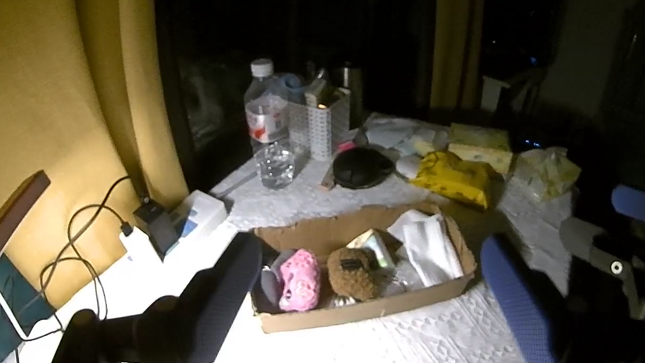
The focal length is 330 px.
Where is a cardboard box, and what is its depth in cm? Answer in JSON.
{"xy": [321, 236], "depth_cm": 42.0}
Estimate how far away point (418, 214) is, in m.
0.434
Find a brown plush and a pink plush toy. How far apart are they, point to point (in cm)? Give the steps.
Brown plush: at (357, 285), depth ≈ 33.8 cm
Pink plush toy: at (300, 272), depth ≈ 33.6 cm
Gap in the image plane ≈ 6.3 cm
Depth gap = 33.8 − 33.6 = 0.2 cm
Distance = √(gap in the image plane² + depth gap²) = √(6.3² + 0.2²) = 6.3 cm
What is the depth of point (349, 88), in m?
0.676
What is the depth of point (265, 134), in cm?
48.1
